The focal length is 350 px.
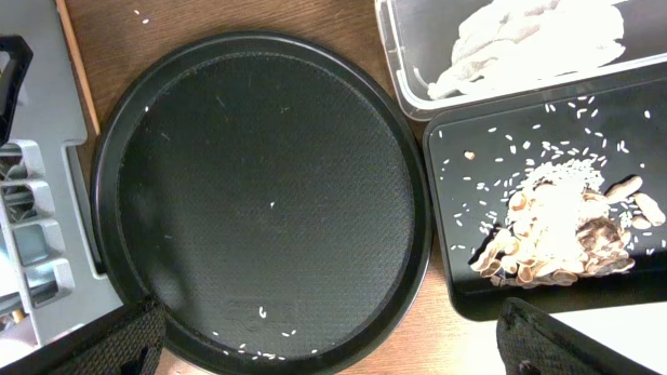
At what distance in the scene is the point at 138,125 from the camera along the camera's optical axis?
1.243 ft

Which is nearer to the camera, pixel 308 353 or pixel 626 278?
pixel 626 278

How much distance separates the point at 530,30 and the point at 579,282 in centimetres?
22.8

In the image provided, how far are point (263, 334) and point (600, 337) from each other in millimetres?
333

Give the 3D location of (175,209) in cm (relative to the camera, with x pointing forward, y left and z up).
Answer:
(38.4, 17.4, -2.4)

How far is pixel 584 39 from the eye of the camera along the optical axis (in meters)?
0.27

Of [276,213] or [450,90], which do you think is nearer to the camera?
[450,90]

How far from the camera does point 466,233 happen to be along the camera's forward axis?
33.9 cm

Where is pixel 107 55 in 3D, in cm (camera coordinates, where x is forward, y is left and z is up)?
(37.9, 24.9, 14.5)

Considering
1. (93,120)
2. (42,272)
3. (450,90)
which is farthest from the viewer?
(93,120)

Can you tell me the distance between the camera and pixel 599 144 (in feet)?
1.02

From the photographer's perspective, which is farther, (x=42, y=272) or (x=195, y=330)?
(x=195, y=330)

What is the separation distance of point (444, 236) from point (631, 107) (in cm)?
19.4

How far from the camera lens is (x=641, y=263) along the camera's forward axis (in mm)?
316

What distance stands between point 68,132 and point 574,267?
524 millimetres

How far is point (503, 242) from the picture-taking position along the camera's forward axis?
333 mm

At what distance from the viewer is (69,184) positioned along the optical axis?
0.36 meters

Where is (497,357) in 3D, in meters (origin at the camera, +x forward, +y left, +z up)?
(0.349, -0.163, -0.169)

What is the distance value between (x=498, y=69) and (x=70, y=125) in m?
0.43

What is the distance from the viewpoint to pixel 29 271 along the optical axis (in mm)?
317

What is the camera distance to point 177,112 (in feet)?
1.21

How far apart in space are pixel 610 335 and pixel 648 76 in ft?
0.77

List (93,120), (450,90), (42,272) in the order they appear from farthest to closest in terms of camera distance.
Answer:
(93,120)
(42,272)
(450,90)
